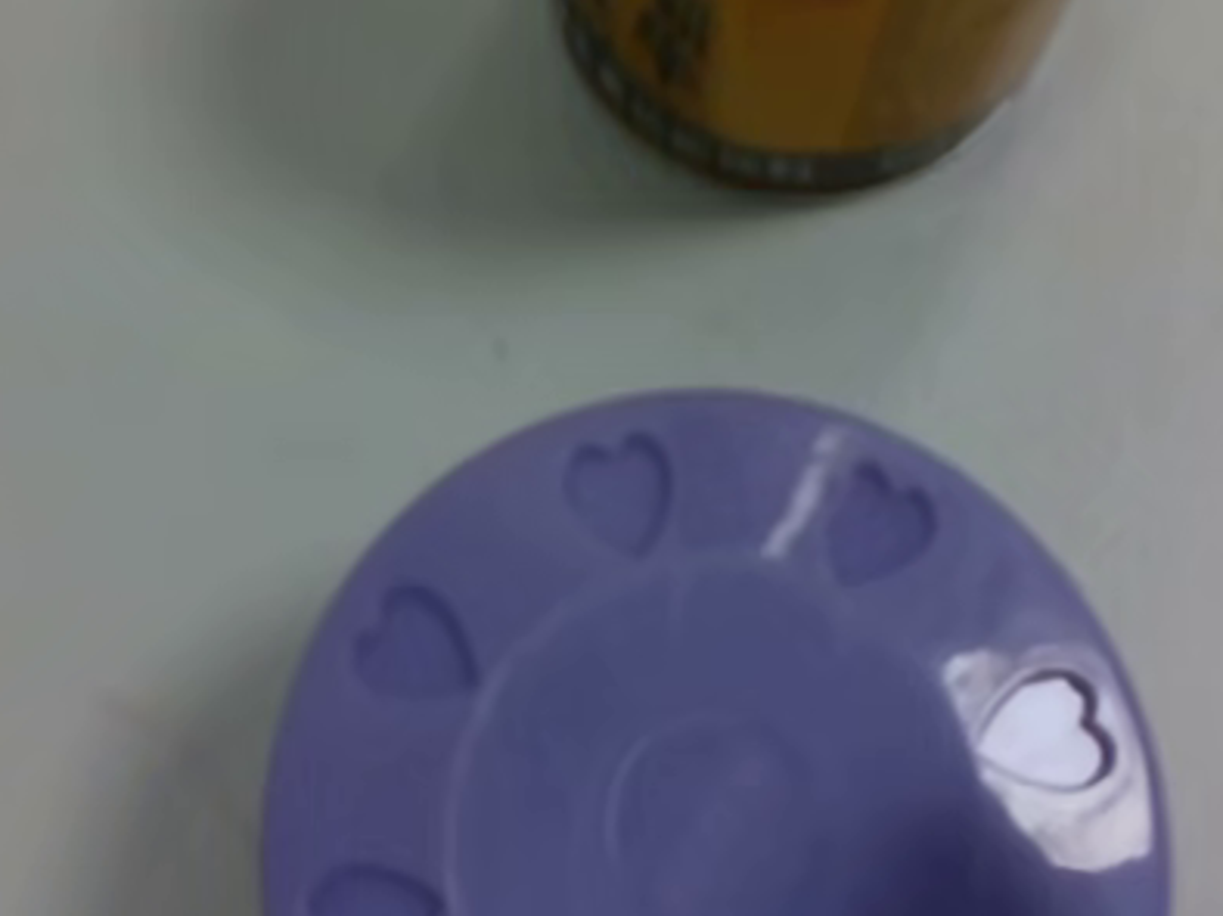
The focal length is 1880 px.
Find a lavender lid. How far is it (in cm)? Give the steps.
Location: (718, 756)
Opposite edges: (277, 737), (1146, 737)
Size in pixels = 1146 - 277 = 869 px
Actual size ≈ 7.3 cm
Depth = focal length × actual size / size in pixels = 1880 × 7.3 / 869 = 15.8 cm
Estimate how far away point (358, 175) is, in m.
0.234
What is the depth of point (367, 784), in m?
0.158
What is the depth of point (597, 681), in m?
0.160
